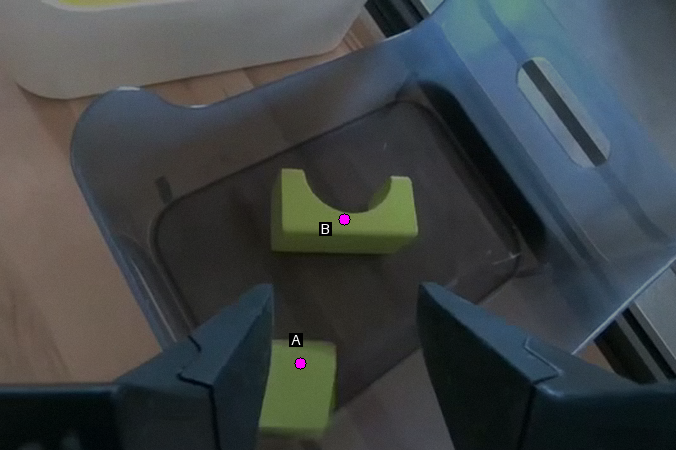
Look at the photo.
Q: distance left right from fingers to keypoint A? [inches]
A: left by 0.6 inches
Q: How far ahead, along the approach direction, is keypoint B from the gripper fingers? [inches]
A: 2.8 inches
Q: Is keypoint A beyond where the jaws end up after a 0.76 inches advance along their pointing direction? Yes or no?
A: yes
